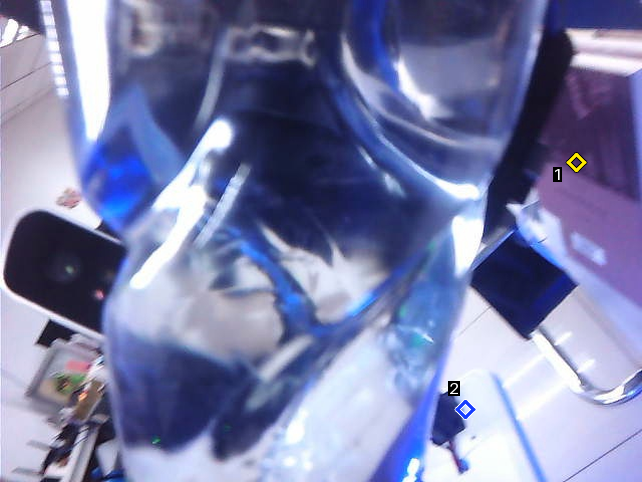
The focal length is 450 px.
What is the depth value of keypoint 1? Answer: 14.4 in.
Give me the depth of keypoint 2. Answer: 24.0 in.
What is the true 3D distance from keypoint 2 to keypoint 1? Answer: 14.8 in.
